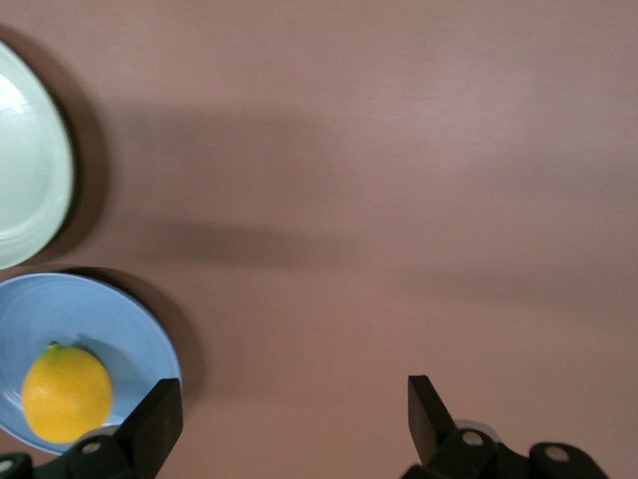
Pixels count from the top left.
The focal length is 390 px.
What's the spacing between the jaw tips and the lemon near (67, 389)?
About 27.9 centimetres from the lemon near (67, 389).
